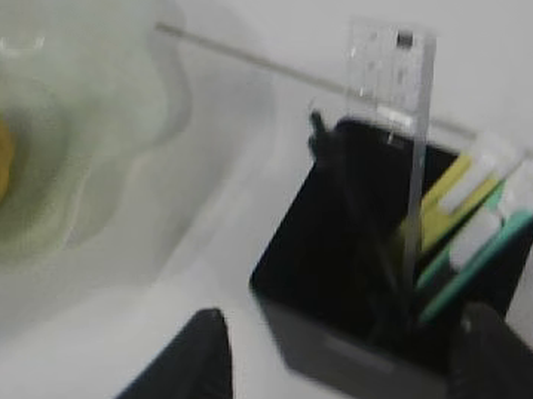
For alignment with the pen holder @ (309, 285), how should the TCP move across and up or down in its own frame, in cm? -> 1 to the left, 7 down
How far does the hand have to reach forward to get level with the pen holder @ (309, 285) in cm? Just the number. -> 12
